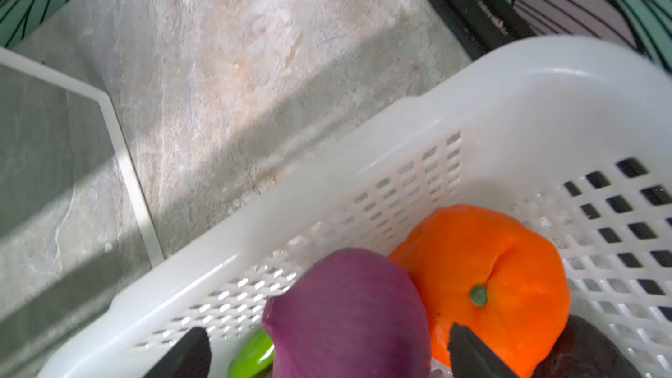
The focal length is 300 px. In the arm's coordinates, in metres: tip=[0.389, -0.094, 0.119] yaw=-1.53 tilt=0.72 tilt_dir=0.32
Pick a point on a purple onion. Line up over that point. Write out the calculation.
Purple onion: pixel (349, 348)
Spot straight below the gripper: (325, 338)
Offset right in the picture: about 0.008 m
Offset up in the picture: about -0.002 m
Picture right, in the arm's axes = (cos(yaw), sin(yaw)) = (cos(-1.53), sin(-1.53)) = (0.041, -0.999)
Picture up, in the arm's axes = (-sin(yaw), cos(yaw)) = (0.999, 0.041)
Move = offset right * picture right + offset up * picture up = 0.008 * (0.041, -0.999) + (-0.002) * (0.999, 0.041) = (-0.002, -0.008) m
Target = tip + move = (0.389, -0.094) + (-0.002, -0.008) = (0.387, -0.102) m
Distance to move = sqrt((-0.002)^2 + (-0.008)^2) = 0.008 m
Lined up before the move (within 0.02 m)? 0.008 < 0.02, so yes
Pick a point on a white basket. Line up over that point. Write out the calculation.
White basket: pixel (349, 165)
Spot straight below the gripper: (325, 338)
Offset right in the picture: about 0.009 m
Offset up in the picture: about 0.054 m
Picture right, in the arm's axes = (cos(yaw), sin(yaw)) = (cos(-1.53), sin(-1.53)) = (0.041, -0.999)
Picture up, in the arm's axes = (-sin(yaw), cos(yaw)) = (0.999, 0.041)
Move = offset right * picture right + offset up * picture up = 0.009 * (0.041, -0.999) + 0.054 * (0.999, 0.041) = (0.054, -0.007) m
Target = tip + move = (0.389, -0.094) + (0.054, -0.007) = (0.443, -0.101) m
Distance to move = sqrt(0.054^2 + (-0.007)^2) = 0.054 m
Lined up before the move (within 0.02 m)? 0.054 >= 0.02, so no
